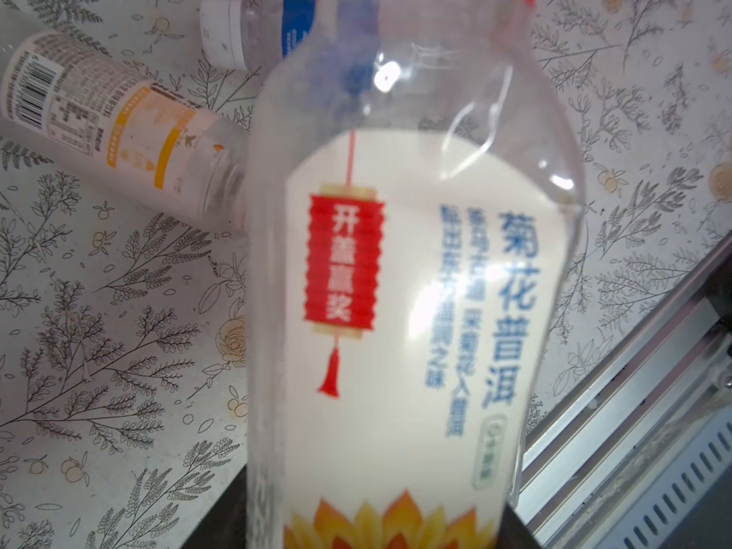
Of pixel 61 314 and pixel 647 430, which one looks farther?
pixel 647 430

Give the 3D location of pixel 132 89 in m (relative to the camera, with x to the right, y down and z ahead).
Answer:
(-0.110, -0.081, 0.164)

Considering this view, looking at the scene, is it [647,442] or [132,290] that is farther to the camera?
[647,442]

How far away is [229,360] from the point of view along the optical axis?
22.0cm

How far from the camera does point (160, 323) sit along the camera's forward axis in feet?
0.70

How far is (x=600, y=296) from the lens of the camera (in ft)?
0.88

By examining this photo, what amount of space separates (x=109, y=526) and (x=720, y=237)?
482 mm

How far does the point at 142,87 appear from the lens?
0.17 metres

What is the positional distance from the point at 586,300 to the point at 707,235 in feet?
0.40

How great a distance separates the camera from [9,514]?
0.649 feet

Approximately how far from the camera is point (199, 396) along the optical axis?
21.7 centimetres

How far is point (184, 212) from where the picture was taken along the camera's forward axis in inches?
7.19

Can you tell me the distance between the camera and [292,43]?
17.4 cm

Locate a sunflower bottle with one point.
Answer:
(406, 304)

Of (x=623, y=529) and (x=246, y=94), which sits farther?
(x=623, y=529)

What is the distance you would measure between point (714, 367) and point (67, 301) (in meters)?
0.47

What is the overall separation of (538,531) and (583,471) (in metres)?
0.05

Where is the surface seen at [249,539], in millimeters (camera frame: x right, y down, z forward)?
(-21, 45, 61)
